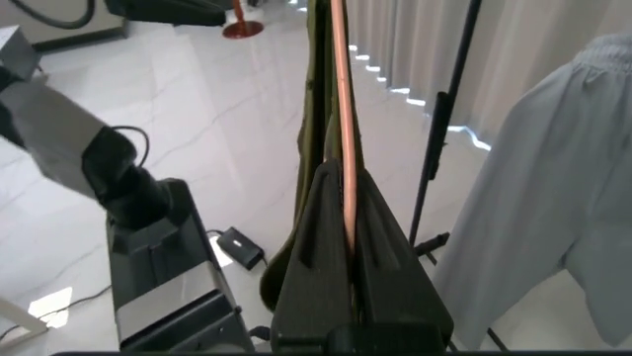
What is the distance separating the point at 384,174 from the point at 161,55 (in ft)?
7.891

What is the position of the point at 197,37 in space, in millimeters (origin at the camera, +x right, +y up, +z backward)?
(-1150, 1359, -3088)

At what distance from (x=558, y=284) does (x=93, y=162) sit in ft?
4.780

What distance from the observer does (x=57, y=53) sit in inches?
125.41

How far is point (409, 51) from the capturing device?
1.908 m

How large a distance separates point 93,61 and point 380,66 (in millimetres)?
2675

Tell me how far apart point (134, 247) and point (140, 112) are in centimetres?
207.5

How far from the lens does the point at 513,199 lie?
46.7 centimetres

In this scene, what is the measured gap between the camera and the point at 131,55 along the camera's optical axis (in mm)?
2959

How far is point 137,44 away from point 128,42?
0.179 m

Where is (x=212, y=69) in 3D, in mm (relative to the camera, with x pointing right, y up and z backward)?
(-827, 865, -2572)

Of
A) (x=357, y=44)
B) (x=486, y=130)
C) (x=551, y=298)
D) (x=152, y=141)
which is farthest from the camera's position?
(x=357, y=44)

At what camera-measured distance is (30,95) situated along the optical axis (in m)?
0.371

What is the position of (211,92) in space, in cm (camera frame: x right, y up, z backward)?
(-75.4, 61.5, -232.5)

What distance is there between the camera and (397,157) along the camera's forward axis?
66.44 inches

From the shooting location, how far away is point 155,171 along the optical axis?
5.877 ft

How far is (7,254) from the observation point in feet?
4.892

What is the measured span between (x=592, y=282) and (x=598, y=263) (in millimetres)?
60

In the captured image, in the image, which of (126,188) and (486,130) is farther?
(486,130)

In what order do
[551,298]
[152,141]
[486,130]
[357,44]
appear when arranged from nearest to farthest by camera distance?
[551,298] → [486,130] → [152,141] → [357,44]

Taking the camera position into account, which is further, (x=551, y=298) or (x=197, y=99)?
(x=197, y=99)

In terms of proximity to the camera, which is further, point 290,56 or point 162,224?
point 290,56

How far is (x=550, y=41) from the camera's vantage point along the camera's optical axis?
1.161 metres
